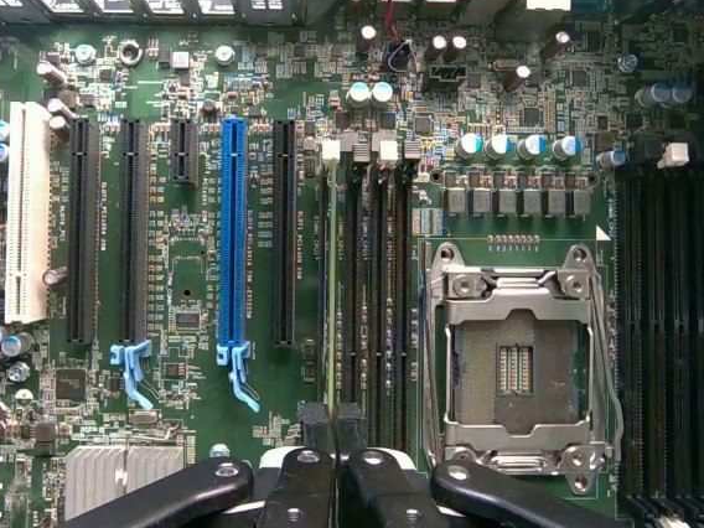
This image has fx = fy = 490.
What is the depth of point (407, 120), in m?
0.204
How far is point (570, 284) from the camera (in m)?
0.198
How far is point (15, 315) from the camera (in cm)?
18.5
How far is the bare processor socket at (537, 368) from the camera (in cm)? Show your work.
True size: about 7.0 cm
Edges: (444, 368), (612, 369)
Size in pixels = sqrt((612 - 444)^2 + (369 - 368)^2) = 168 px
Distance from the camera = focal length * true size / size in pixels = 490 * 7.0 / 168 = 20.4 cm
